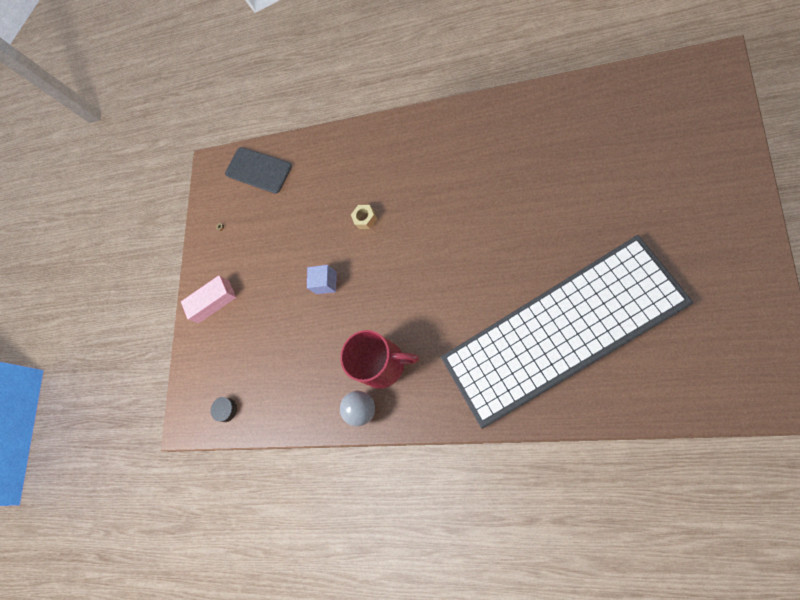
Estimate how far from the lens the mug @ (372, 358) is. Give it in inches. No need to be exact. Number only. 38
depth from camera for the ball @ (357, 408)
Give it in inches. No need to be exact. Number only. 36
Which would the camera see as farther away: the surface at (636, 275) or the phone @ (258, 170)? phone @ (258, 170)
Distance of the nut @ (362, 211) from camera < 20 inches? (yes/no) no
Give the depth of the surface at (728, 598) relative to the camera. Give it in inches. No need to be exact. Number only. 59
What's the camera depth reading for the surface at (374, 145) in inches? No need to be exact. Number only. 43
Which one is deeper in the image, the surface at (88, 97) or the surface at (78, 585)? surface at (88, 97)
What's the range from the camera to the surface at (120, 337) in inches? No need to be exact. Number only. 93
